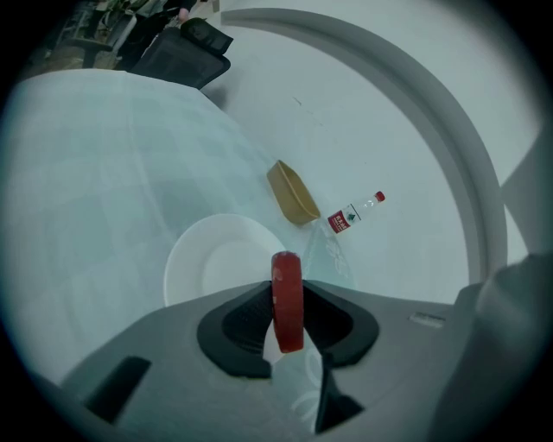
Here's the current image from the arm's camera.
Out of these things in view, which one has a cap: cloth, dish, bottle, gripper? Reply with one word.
Bottle
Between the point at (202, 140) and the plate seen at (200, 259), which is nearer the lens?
the plate seen at (200, 259)
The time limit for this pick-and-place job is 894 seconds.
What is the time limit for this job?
894 seconds
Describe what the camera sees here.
A wide-angle view looks down past a dark gripper holding a red object, with a round white dish beneath it. A tan, boat-shaped container and a small clear bottle with a red cap lie on a white surface, next to a pale checked cloth. Some dark items and clutter can be seen in the upper left.
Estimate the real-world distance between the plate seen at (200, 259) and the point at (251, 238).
roughly 0.068 m
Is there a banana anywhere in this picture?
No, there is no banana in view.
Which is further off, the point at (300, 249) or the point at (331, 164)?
the point at (331, 164)
